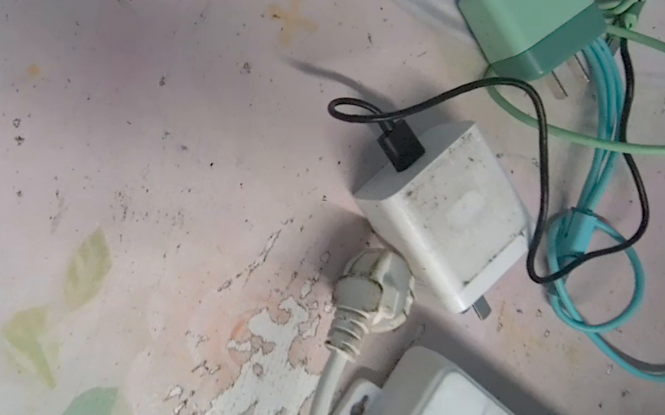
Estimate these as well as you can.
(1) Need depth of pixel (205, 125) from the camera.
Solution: Judging by eye, pixel (205, 125) is 21.2 cm from the camera.
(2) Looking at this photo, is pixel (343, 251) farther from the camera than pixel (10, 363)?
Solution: Yes
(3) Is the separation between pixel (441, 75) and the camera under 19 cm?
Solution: No
